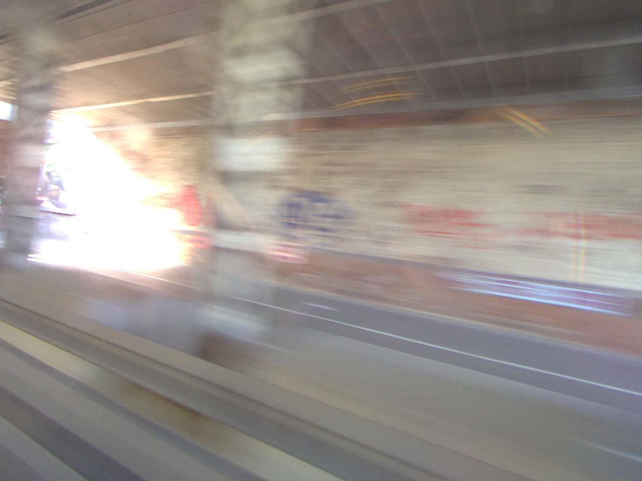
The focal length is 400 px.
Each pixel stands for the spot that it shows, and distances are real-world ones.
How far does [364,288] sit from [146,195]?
335 inches

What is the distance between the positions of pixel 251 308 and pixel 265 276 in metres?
3.57

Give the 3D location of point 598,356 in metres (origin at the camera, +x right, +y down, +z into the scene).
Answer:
(4.36, 1.75, 6.27)

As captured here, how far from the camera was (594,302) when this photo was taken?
6.87m

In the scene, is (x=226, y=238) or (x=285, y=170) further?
(x=285, y=170)

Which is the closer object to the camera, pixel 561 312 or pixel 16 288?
pixel 16 288

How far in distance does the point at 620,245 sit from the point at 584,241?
516 mm

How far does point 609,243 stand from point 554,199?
3.65ft

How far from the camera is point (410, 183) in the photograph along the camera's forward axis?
8725 millimetres

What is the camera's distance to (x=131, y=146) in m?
13.8

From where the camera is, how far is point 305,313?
6954 millimetres

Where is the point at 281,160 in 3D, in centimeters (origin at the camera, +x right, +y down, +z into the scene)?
(-105, -203, 1051)

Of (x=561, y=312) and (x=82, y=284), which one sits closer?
(x=82, y=284)

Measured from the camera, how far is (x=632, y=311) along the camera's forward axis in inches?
259

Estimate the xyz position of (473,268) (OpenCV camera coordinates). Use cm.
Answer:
(304, 54, 797)

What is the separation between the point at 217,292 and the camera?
2.92m

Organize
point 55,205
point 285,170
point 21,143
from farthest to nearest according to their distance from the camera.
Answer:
point 55,205 > point 285,170 > point 21,143

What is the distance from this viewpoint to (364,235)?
9.20 metres

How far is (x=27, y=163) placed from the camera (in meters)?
4.73

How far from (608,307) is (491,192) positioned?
275cm

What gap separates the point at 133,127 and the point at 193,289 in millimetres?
12743

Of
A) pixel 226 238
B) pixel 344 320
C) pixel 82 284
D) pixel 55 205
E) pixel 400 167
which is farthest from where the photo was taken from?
pixel 55 205

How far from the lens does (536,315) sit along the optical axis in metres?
7.26
